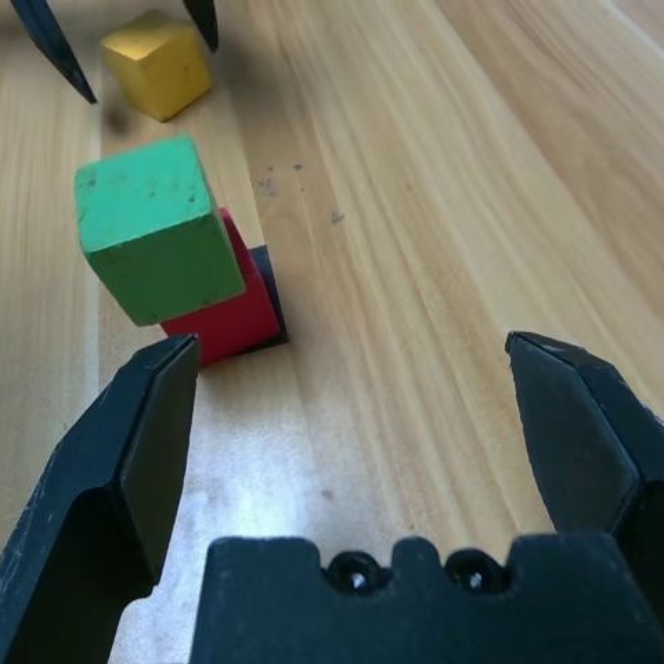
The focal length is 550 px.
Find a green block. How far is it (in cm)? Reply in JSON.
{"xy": [155, 242], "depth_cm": 16.2}
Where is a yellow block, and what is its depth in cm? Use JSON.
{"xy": [155, 58], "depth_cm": 28.8}
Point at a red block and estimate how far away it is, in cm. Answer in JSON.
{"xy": [231, 325], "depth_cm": 20.9}
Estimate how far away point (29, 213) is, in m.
0.287
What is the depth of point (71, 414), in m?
0.217
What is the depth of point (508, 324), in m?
0.210
